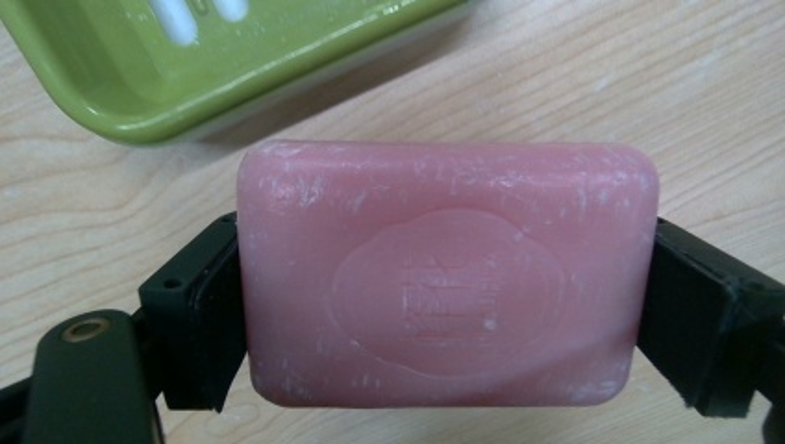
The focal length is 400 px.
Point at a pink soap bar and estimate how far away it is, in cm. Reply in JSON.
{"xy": [445, 259], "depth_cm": 6.9}
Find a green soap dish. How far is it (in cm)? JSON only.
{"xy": [149, 67], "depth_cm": 12.3}
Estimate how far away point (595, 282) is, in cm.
7.1
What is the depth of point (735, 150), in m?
0.148
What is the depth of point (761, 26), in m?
0.137
